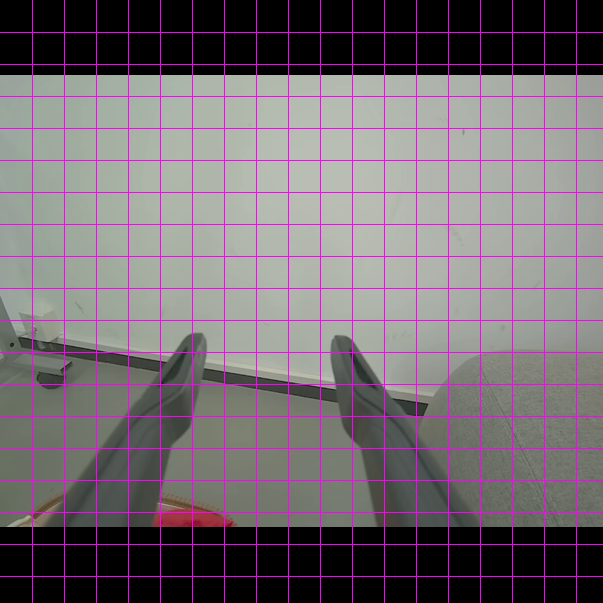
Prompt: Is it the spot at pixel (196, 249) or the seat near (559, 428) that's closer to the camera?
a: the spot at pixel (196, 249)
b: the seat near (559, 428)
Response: b

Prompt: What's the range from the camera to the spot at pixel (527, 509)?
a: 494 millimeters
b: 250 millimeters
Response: b

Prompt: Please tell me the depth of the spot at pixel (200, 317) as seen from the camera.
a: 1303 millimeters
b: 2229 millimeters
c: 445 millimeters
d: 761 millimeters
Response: d

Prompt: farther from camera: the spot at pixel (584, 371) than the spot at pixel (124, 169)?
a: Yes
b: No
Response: b

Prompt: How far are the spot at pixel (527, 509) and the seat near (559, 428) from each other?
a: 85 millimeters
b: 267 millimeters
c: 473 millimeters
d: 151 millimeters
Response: a

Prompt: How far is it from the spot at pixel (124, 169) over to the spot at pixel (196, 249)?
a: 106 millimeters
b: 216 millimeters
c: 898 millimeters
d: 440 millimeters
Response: b

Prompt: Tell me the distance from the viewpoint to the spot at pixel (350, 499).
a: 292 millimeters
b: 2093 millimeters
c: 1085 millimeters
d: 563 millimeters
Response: d

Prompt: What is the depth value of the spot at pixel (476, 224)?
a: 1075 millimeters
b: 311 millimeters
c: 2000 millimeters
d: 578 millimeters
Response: d

